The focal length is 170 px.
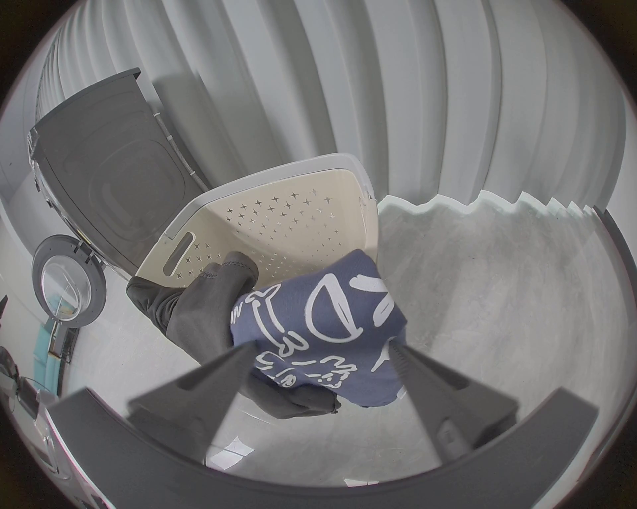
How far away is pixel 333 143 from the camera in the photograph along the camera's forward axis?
53.9 centimetres

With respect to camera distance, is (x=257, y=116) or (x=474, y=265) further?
(x=257, y=116)

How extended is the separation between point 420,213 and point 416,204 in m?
0.036

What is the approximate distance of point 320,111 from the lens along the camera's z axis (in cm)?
44.9

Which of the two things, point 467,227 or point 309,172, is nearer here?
point 309,172

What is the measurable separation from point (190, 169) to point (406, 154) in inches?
29.66

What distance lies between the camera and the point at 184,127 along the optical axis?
1.490 ft

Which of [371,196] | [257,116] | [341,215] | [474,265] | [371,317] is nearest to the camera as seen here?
[371,317]

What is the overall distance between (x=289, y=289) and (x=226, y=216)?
35.7 centimetres

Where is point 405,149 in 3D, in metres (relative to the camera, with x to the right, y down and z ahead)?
(0.285, -0.342, 0.477)

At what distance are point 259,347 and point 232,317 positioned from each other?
0.028m

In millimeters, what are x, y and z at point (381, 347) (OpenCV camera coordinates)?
(35, 53, 87)

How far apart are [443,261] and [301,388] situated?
0.522 meters

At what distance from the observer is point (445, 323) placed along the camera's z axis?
1.146 ft

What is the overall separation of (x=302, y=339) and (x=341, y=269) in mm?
42

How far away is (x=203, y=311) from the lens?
0.359ft

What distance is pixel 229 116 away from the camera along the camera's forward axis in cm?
44.5

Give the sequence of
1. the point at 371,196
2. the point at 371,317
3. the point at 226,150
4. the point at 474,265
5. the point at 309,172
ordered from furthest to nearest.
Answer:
the point at 226,150 → the point at 474,265 → the point at 309,172 → the point at 371,196 → the point at 371,317

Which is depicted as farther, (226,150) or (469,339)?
(226,150)

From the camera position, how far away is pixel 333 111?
44.5cm

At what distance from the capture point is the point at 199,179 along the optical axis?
0.536 metres

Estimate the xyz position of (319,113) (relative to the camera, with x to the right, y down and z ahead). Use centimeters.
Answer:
(0.3, -44.6, 45.1)

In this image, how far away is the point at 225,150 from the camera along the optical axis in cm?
57.8
